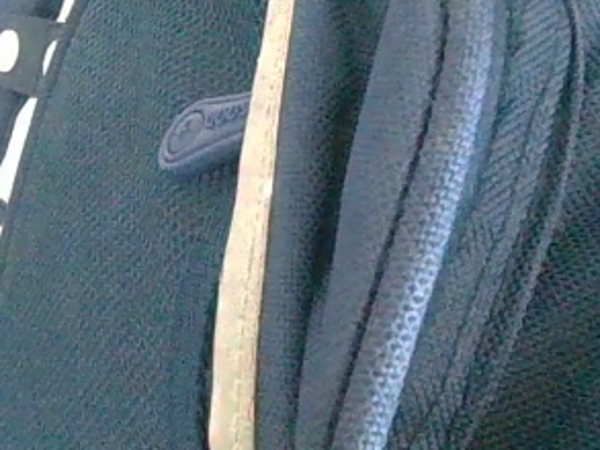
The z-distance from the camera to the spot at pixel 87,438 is 12.7 cm.
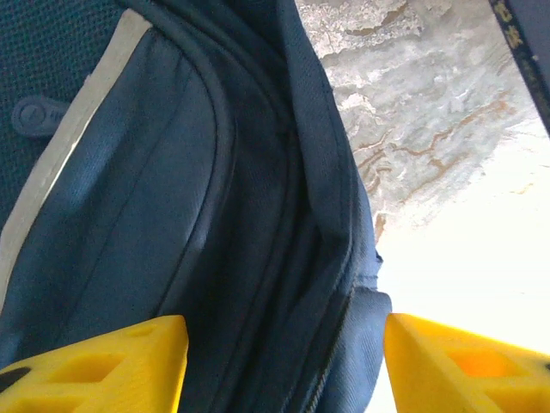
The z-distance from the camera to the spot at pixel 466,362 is 7.0 cm.
